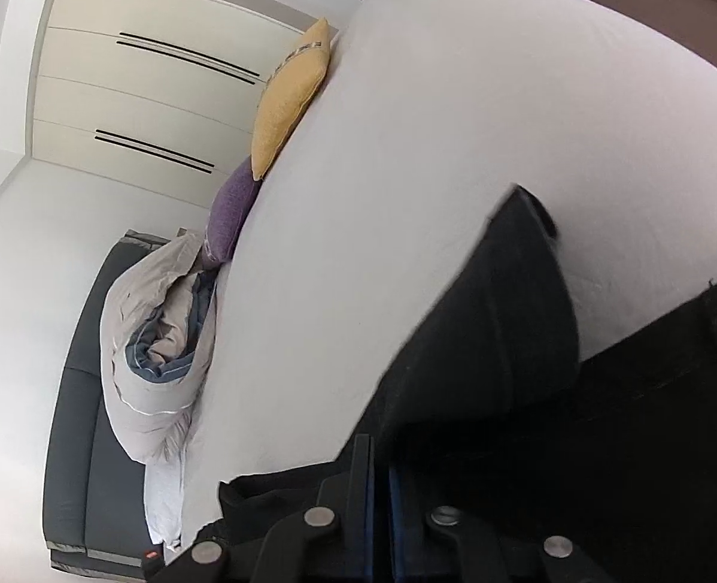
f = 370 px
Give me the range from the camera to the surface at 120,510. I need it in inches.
50.1

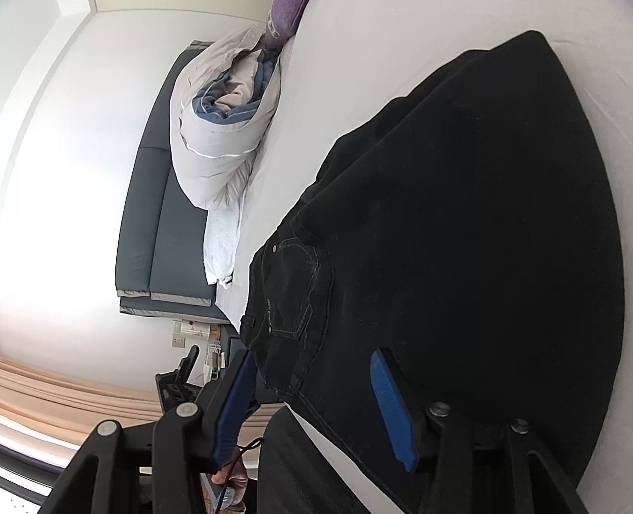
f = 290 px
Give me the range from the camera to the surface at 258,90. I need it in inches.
32.2

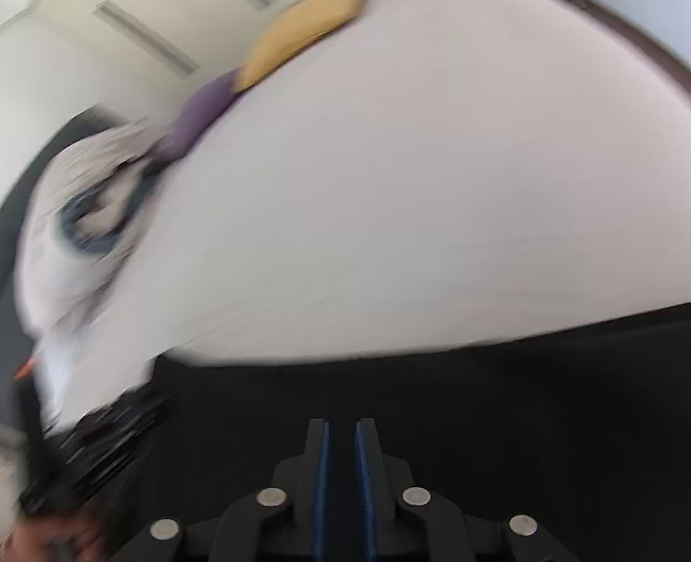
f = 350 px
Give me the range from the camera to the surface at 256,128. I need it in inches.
25.0

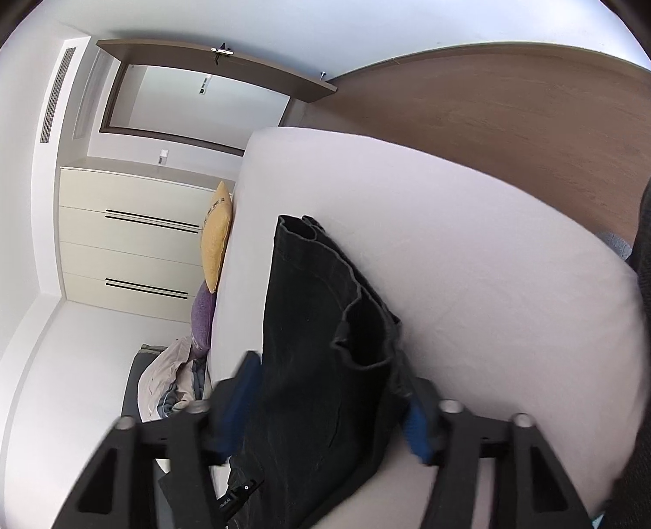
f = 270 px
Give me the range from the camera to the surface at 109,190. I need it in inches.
76.4

